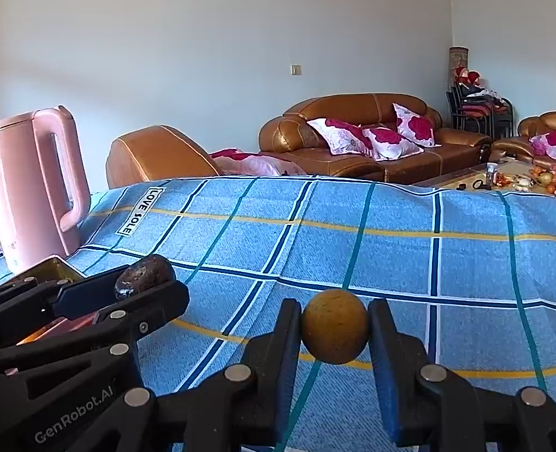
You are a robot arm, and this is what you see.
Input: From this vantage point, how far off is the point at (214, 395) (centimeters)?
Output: 7.1 centimeters
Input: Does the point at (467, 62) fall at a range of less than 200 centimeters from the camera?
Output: No
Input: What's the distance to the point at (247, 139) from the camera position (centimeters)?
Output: 261.8 centimeters
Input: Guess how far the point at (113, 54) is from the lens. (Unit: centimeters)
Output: 190.3 centimeters
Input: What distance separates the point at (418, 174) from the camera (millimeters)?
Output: 2285 millimeters
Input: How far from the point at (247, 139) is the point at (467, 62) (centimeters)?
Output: 313.7 centimeters
